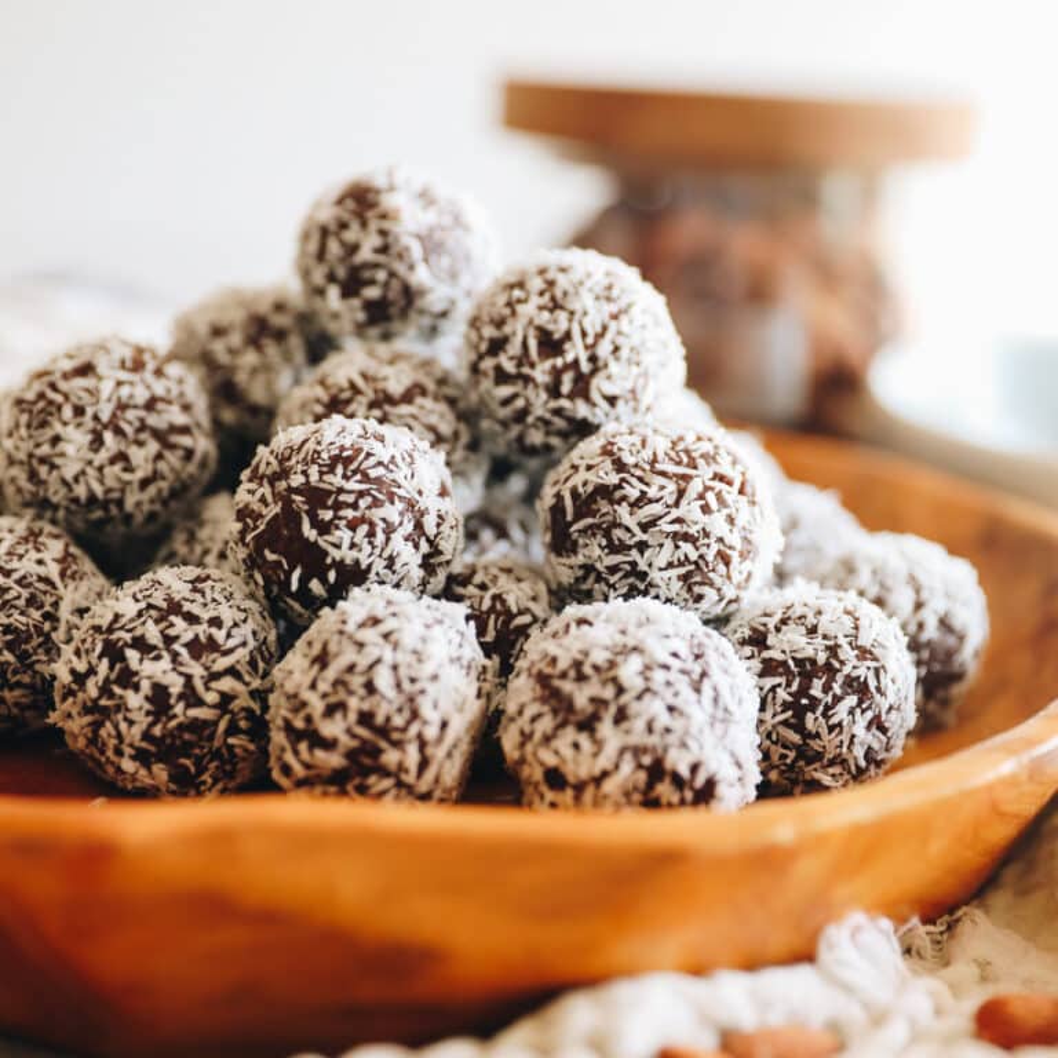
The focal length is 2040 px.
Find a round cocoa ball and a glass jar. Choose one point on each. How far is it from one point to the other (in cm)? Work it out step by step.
Round cocoa ball: pixel (630, 712), depth ≈ 26.9 cm
Glass jar: pixel (754, 227), depth ≈ 44.8 cm
Offset across the image ≈ 9.7 cm
Depth offset = 44.8 - 26.9 = 17.9 cm
Total distance = sqrt(offset across the image^2 + depth offset^2) = sqrt(9.7^2 + 17.9^2) = 20.4 cm
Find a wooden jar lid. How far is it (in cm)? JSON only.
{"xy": [740, 126], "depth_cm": 43.7}
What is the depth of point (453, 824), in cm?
25.2
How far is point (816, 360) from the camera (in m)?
0.442
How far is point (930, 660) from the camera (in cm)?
31.6
